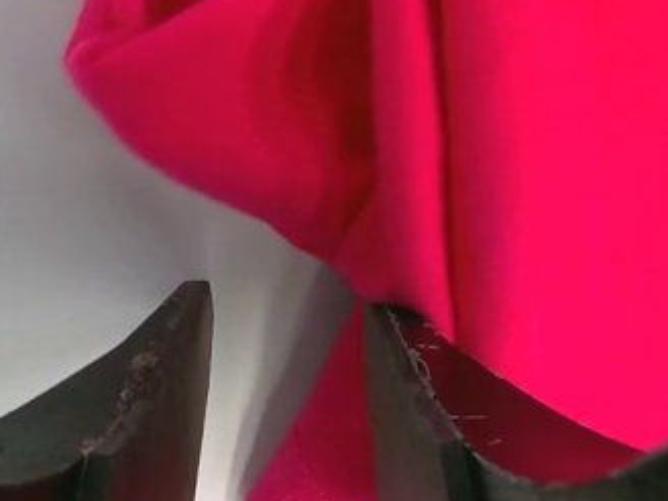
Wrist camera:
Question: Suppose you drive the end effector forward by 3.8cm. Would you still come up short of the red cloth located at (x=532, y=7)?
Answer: no

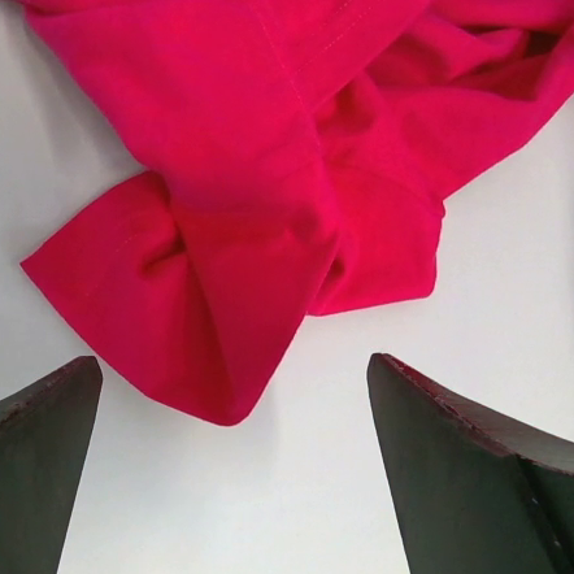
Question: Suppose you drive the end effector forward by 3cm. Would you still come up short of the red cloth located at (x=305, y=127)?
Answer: yes

